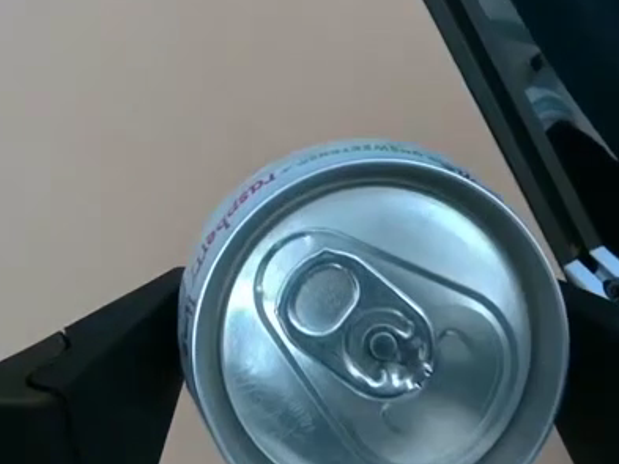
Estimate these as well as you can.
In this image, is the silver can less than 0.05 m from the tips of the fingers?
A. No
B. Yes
B. Yes

